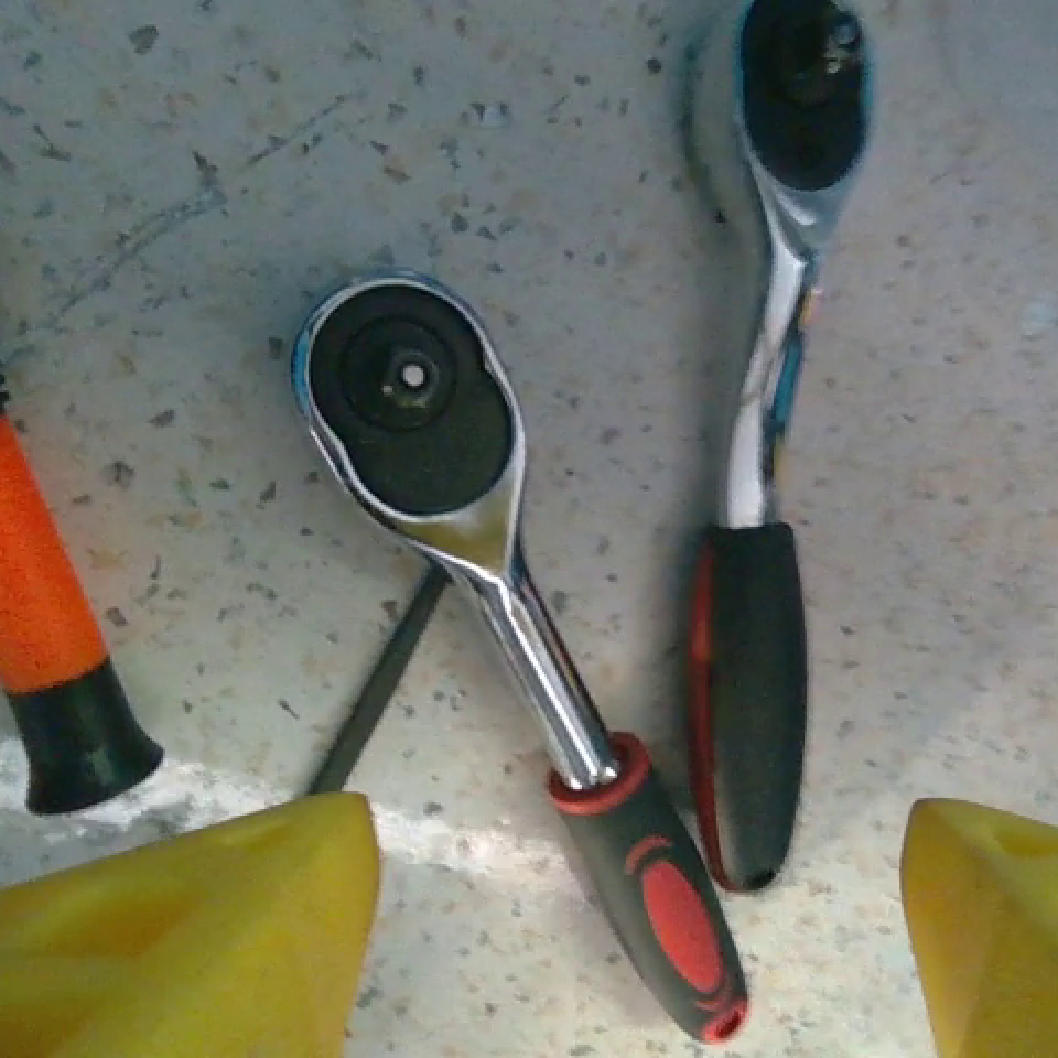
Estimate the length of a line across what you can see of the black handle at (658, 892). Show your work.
Real size ≈ 1.9 cm
Edges: (607, 916), (705, 871)
Size in the image = √((705 - 607)² + (916 - 871)²) = 108 px
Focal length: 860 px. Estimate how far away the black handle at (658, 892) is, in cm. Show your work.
Distance = focal length · real size / size in the image = 860 · 1.9 / 108 = 15.1 cm
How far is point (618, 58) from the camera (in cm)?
12.9
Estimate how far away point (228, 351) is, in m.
0.114
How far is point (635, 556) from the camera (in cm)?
14.8
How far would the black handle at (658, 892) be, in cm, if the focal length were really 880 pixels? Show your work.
Distance = focal length · real size / size in the image = 880 · 1.9 / 108 = 15.5 cm
